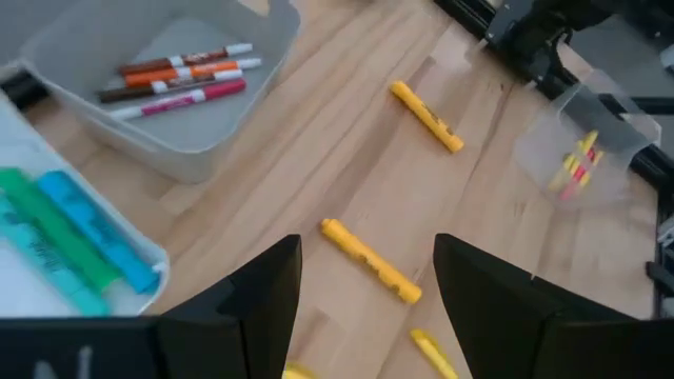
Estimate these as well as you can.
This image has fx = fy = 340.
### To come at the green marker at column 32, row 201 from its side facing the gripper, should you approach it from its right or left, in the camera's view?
right

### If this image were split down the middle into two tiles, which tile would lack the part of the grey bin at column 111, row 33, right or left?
right

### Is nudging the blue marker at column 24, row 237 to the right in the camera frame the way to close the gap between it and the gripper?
yes

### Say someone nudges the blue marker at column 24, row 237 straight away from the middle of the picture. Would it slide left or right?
left

